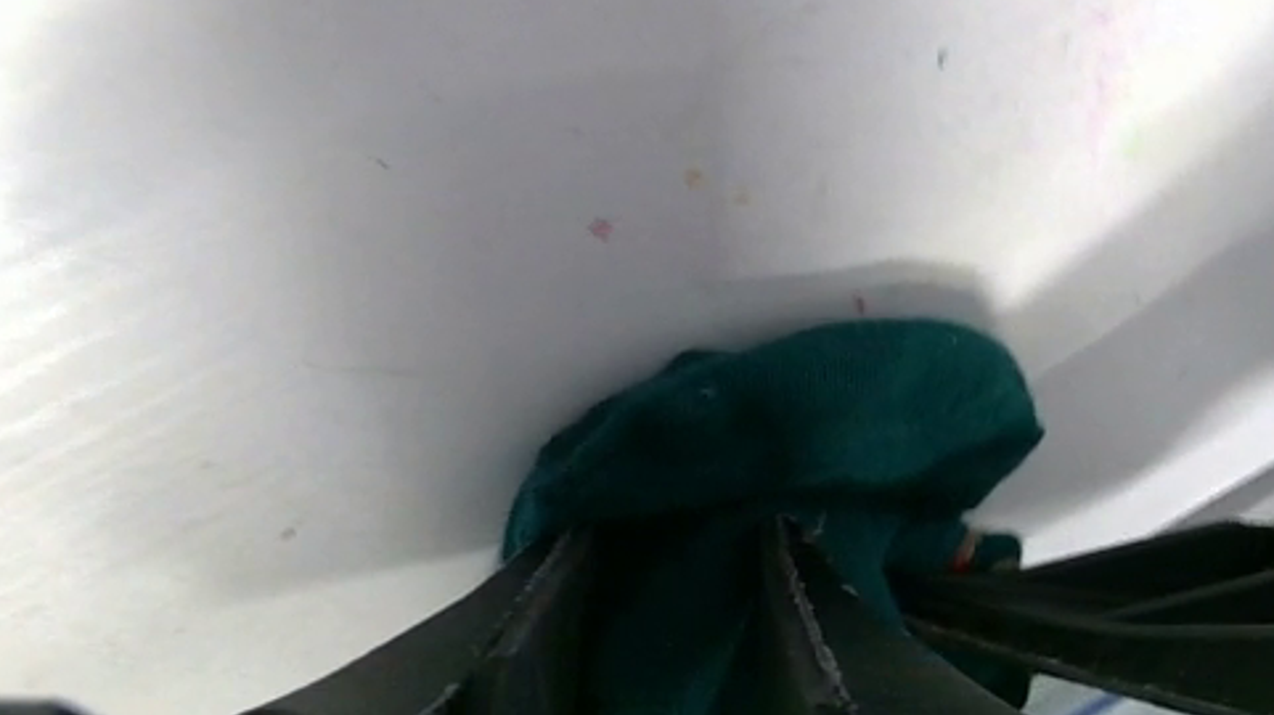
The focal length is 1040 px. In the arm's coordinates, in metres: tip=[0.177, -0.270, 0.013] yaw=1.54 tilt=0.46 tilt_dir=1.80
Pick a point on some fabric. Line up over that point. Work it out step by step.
Fabric: pixel (870, 430)
Where the gripper would land: (675, 532)
Error right in the image ≈ 0.028 m
Error up in the image ≈ 0.014 m
Image right, in the arm's axes = (cos(yaw), sin(yaw)) = (cos(1.54), sin(1.54)) = (0.031, 1.000)
Image up, in the arm's axes = (-sin(yaw), cos(yaw)) = (-1.000, 0.031)
Move = error right × image right + error up × image up = 0.028 × (0.031, 1.000) + 0.014 × (-1.000, 0.031) = (-0.013, 0.028) m
Goal = tip + move = (0.177, -0.270) + (-0.013, 0.028) = (0.164, -0.242) m
Distance to move = √((-0.013)² + 0.028²) = 0.031 m
Lined up to begin with (within 0.02 m)? 0.031 ≥ 0.02, so no
